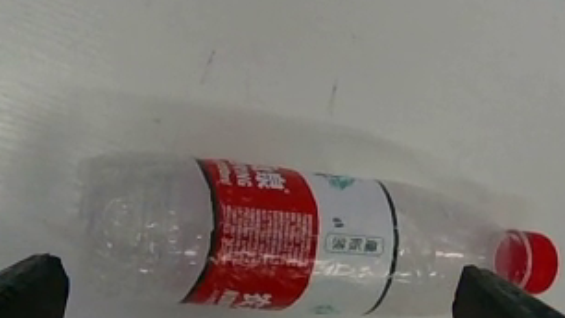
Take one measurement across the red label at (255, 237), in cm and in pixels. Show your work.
Physical span ≈ 5.8 cm
Edge pixels: (248, 307), (263, 167)
Apparent span = √((263 - 248)² + (307 - 167)²) = 141 px
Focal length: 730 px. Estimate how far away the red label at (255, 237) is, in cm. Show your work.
Distance = focal length × physical span / apparent span = 730 × 5.8 / 141 = 30.0 cm
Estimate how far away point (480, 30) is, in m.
0.387
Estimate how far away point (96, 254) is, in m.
0.271
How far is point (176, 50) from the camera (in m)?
0.334
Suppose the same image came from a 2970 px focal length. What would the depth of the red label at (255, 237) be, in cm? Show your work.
Distance = focal length × physical span / apparent span = 2970 × 5.8 / 141 = 122.2 cm
